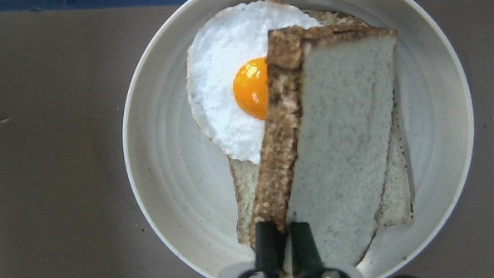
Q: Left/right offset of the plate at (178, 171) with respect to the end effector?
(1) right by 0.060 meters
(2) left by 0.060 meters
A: (2)
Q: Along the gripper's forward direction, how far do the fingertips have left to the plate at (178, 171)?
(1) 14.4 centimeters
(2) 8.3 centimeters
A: (2)
